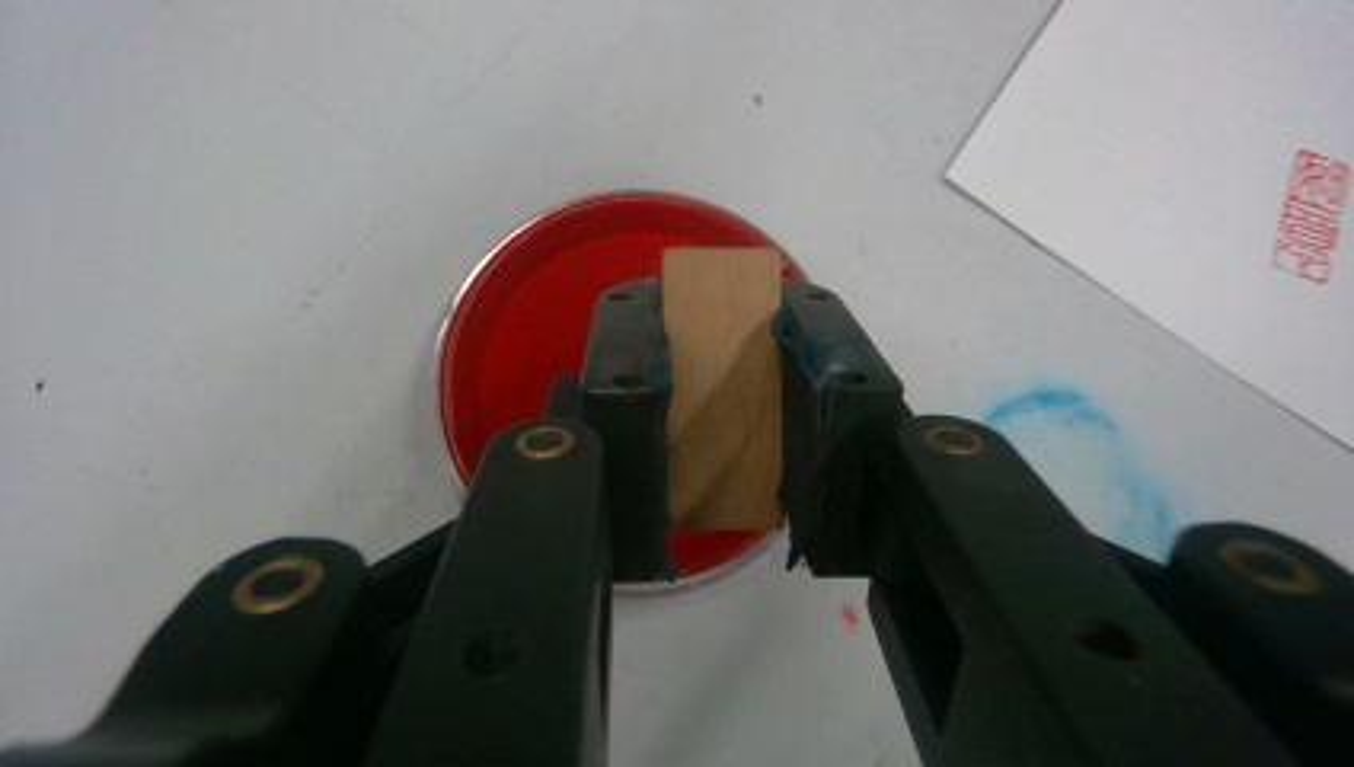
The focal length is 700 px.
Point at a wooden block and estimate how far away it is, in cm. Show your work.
Location: (720, 279)
Edges: (721, 250), (721, 528)
Apparent size = 528 − 250 = 278 px
Real size ≈ 4.0 cm
Depth = focal length × real size ÷ apparent size = 700 × 4.0 ÷ 278 = 10.1 cm
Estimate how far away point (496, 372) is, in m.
0.135
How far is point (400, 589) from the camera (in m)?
0.070
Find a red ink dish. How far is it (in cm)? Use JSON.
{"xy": [589, 247], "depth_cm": 14.1}
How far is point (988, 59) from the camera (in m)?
0.168
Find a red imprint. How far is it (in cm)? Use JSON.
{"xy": [1317, 183], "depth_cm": 16.6}
